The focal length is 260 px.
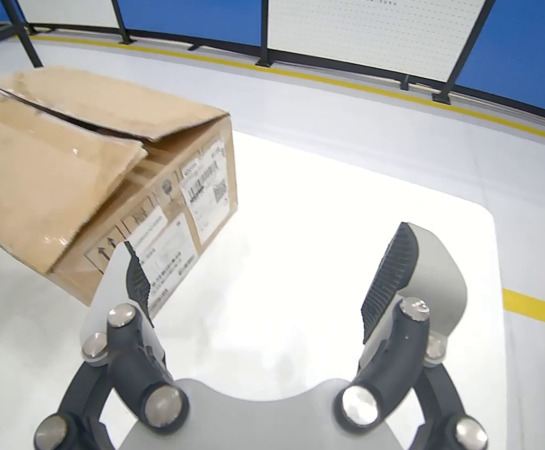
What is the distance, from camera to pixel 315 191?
1.489 ft

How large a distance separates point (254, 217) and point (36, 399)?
0.325 m

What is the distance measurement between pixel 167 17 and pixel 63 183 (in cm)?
295.2

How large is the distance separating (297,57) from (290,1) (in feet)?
1.377

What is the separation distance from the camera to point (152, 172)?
24.4 cm

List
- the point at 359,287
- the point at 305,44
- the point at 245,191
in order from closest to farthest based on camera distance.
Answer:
the point at 359,287
the point at 245,191
the point at 305,44

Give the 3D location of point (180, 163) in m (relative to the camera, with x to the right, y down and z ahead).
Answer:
(-0.093, -0.059, 0.262)

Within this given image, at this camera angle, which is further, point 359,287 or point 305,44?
point 305,44

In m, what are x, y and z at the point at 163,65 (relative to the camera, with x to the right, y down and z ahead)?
(-0.937, -1.338, 2.140)

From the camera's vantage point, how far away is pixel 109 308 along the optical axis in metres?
0.087

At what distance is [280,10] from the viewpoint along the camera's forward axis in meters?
1.967

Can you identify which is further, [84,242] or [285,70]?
[285,70]

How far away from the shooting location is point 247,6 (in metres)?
2.021

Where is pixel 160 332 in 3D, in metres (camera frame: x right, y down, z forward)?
(-0.131, 0.127, 0.312)

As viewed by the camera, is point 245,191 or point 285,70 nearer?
point 245,191

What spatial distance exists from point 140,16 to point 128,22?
0.170 meters

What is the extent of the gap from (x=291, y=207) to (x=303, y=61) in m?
2.263

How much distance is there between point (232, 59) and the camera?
7.426ft

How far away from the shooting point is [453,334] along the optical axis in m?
0.316

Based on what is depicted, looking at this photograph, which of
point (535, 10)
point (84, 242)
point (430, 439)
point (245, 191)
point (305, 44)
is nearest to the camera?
point (430, 439)

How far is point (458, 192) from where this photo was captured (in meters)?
1.316

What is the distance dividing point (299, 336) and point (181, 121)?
10.81 inches

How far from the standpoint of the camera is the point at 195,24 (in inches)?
90.21
